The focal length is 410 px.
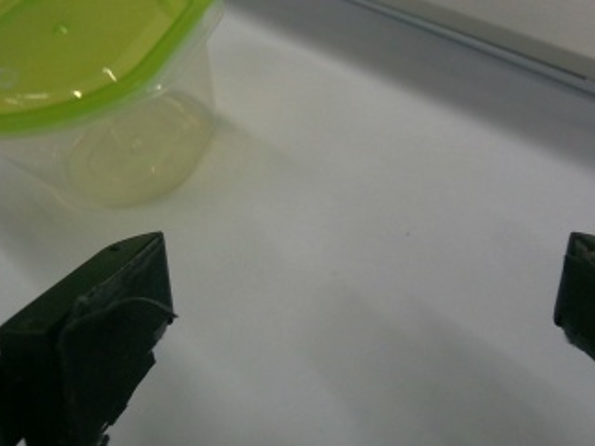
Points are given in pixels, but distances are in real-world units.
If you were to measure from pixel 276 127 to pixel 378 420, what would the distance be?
131mm

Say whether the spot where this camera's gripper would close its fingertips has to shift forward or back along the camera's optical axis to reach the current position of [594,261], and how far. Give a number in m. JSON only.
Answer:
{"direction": "back", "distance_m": 0.038}

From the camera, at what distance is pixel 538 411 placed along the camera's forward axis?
11.5 centimetres

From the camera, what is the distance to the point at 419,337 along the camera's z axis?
0.131 meters

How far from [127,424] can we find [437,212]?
0.426 ft

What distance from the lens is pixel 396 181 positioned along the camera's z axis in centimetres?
16.5

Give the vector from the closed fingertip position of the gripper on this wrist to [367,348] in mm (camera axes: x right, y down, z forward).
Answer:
(6, 35, 20)

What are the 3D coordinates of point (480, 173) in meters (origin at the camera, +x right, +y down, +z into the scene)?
(0.075, -0.020, 0.160)

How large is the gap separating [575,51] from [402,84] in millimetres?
75

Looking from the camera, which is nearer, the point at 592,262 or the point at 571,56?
the point at 592,262

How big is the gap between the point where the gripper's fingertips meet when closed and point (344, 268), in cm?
3.8

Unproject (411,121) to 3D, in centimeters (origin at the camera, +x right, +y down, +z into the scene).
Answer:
(5.2, -4.6, 18.0)

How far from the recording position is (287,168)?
17.7 centimetres

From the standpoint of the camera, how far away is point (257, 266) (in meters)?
0.154

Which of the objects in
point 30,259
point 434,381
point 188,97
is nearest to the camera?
point 434,381

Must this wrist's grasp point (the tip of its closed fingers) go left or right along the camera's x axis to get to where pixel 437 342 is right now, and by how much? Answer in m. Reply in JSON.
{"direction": "right", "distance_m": 0.029}

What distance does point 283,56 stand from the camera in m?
0.217

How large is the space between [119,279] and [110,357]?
0.013 m

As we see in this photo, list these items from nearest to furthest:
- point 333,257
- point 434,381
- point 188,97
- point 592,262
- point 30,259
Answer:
point 592,262 < point 434,381 < point 333,257 < point 30,259 < point 188,97

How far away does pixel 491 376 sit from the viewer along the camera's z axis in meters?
0.121

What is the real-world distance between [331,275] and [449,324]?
0.044 metres

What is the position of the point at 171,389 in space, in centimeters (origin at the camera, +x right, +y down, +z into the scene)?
(-4.1, 5.5, 13.5)

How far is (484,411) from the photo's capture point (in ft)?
0.383

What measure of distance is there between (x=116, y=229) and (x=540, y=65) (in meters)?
0.203

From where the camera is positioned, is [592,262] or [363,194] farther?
[363,194]

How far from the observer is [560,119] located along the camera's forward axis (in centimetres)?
16.9

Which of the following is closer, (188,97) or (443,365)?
(443,365)
